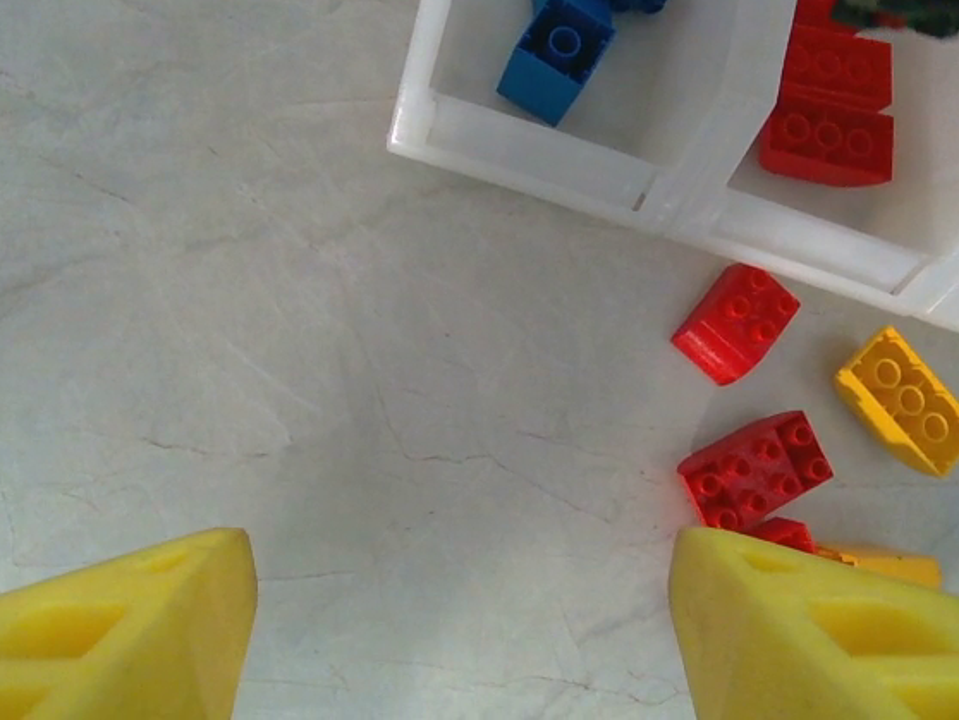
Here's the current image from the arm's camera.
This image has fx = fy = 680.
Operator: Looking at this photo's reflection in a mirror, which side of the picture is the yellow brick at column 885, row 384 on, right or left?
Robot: Left
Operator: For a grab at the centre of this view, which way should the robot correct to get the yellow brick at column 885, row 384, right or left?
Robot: Right
